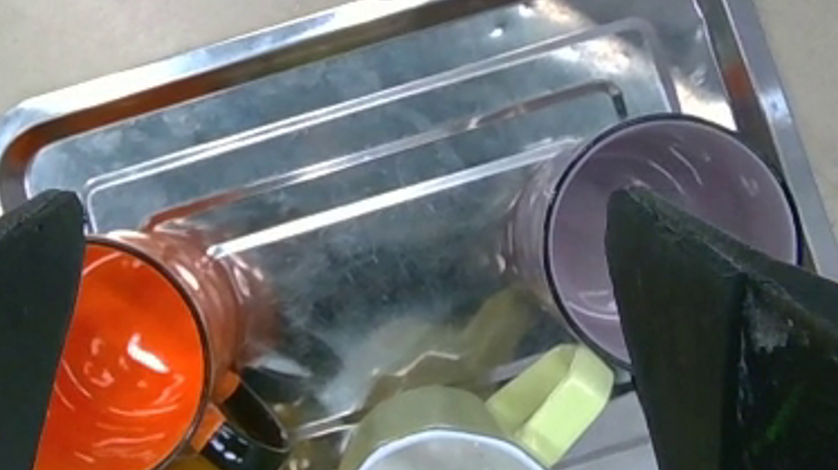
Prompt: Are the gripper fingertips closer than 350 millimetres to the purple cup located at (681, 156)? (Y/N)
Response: Y

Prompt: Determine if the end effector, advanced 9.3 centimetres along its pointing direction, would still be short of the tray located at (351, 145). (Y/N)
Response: Y

